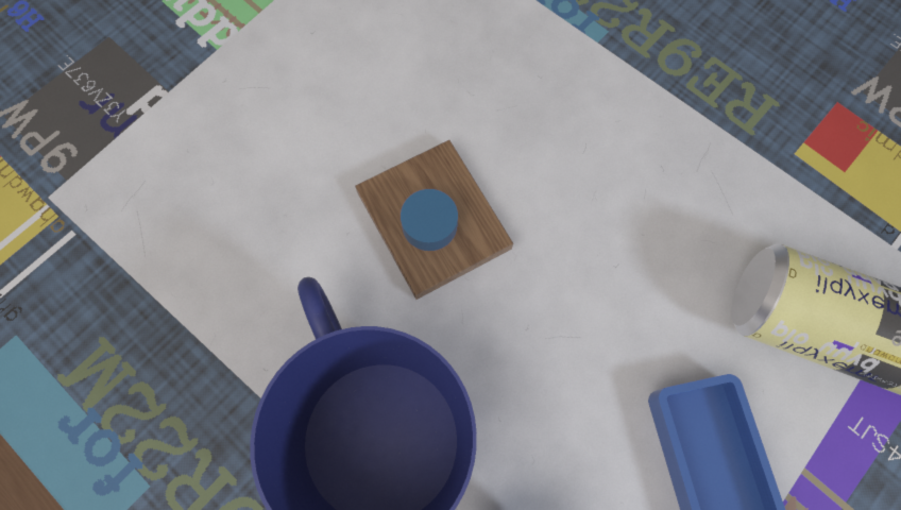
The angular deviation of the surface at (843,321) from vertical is 65°.
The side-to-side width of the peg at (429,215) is 3.2 cm.
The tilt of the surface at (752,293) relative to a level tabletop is 90°.
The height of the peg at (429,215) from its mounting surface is 1.5 cm.
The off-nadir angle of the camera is 18°.
